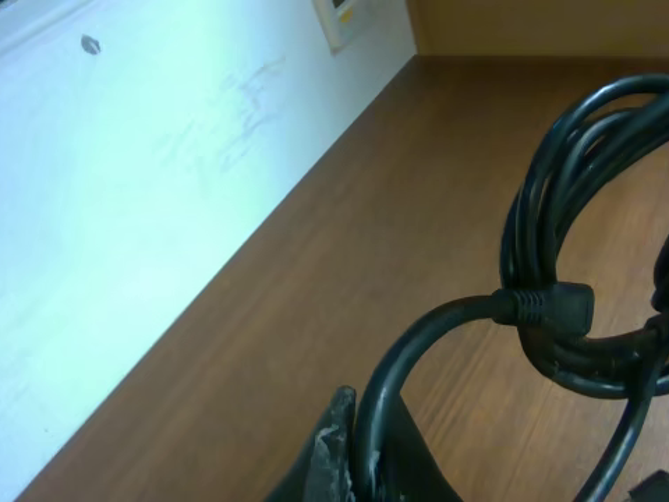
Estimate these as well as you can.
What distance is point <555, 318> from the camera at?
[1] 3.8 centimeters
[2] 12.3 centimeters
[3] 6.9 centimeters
2
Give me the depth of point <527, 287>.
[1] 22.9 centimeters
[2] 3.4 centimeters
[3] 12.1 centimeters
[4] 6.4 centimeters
3
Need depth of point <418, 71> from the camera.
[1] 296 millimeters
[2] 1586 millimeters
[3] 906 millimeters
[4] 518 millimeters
3
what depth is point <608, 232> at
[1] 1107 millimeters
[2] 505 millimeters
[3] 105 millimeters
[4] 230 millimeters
2
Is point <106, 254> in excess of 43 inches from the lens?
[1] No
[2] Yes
1
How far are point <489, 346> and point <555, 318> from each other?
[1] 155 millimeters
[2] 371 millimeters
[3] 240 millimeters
2
